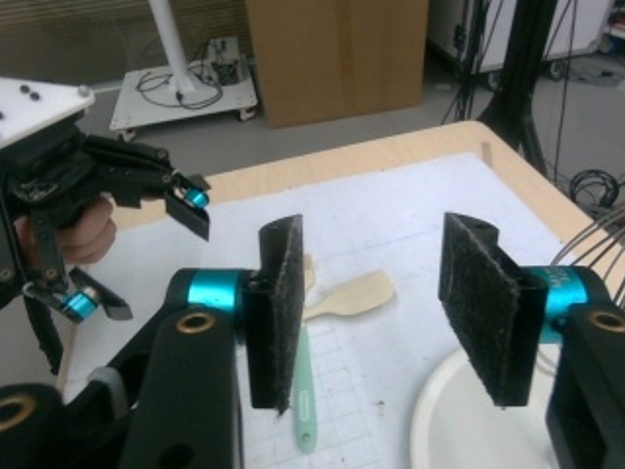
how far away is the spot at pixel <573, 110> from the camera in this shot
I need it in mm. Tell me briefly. Estimated at 1889 mm.
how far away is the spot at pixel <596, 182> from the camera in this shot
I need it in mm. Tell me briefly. Estimated at 1376 mm.
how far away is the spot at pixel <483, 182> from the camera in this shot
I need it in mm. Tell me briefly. Estimated at 528 mm.
